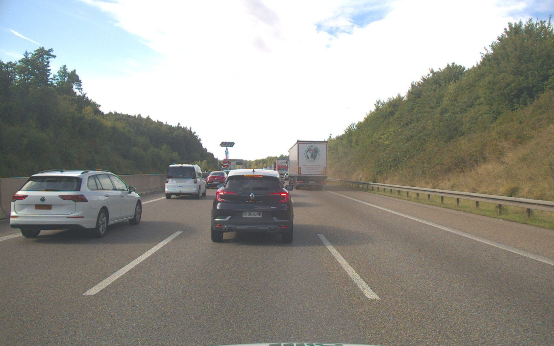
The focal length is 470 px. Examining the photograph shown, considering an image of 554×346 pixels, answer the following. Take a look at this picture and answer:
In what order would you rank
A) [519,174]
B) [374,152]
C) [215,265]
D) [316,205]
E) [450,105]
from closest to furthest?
[215,265] < [316,205] < [519,174] < [450,105] < [374,152]

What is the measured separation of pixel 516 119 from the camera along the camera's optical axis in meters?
34.2

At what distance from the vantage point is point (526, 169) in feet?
81.9

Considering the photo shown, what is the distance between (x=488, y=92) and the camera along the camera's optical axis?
44775 millimetres

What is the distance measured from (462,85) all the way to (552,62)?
16.5m

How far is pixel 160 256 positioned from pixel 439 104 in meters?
53.5

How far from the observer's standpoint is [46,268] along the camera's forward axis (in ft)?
23.8

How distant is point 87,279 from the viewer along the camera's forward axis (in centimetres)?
646

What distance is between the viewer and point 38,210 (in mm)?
9416

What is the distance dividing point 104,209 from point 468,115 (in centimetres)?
4167

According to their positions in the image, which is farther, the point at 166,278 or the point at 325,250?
the point at 325,250

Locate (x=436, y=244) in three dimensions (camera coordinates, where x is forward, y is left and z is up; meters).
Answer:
(10.09, -3.37, -1.55)

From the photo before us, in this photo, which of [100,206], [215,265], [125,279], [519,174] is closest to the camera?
[125,279]

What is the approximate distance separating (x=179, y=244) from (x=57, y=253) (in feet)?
7.56

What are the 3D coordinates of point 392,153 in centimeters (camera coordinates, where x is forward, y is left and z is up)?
(5294, -1262, 178)

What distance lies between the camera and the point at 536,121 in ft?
103

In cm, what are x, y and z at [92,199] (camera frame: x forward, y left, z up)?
(992, 403, -58)

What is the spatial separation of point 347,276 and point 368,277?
11.9 inches

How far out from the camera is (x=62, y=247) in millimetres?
9211

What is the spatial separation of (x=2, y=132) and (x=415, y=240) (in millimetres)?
59447

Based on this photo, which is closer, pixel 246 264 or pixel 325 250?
pixel 246 264

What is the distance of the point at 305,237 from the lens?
11047 mm
